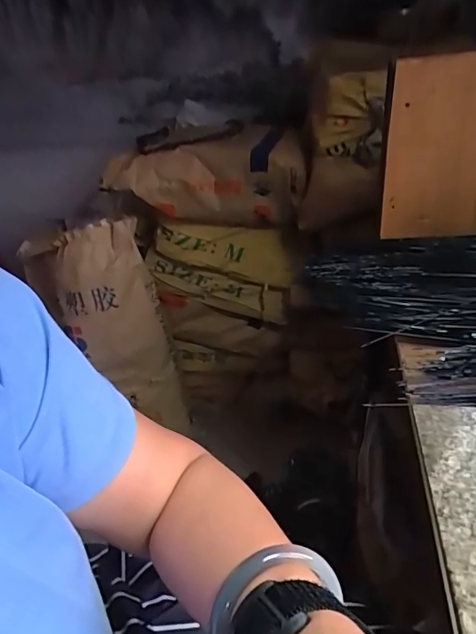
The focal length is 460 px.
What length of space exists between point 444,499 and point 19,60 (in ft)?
6.47

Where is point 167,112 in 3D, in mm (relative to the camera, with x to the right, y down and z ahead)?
(-252, -728, 1630)

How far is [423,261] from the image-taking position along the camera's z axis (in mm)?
608

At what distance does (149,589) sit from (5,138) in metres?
2.01

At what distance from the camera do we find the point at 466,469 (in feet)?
1.25

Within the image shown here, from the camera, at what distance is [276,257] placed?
4.008 ft

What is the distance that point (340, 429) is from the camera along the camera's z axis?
1.37 m

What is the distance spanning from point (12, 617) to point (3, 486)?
53 millimetres

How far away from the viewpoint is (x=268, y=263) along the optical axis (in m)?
1.25

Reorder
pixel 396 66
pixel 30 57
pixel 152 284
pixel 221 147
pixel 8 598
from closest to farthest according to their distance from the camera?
pixel 8 598 < pixel 396 66 < pixel 221 147 < pixel 152 284 < pixel 30 57

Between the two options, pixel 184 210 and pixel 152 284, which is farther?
pixel 152 284

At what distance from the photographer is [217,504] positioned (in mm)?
284

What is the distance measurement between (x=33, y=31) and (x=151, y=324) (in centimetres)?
112.7

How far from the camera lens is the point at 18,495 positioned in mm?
206

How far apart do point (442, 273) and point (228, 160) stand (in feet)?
2.42

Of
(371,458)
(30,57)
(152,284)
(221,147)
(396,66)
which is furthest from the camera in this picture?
(30,57)

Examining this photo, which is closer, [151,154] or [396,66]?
[396,66]

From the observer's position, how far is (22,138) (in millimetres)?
1888

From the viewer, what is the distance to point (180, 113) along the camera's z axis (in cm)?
160.5

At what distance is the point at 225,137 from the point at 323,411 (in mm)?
845

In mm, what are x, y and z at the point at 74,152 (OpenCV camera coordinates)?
(-656, -659, 1839)

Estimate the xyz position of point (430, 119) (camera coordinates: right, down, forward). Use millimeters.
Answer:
(258, -264, 613)
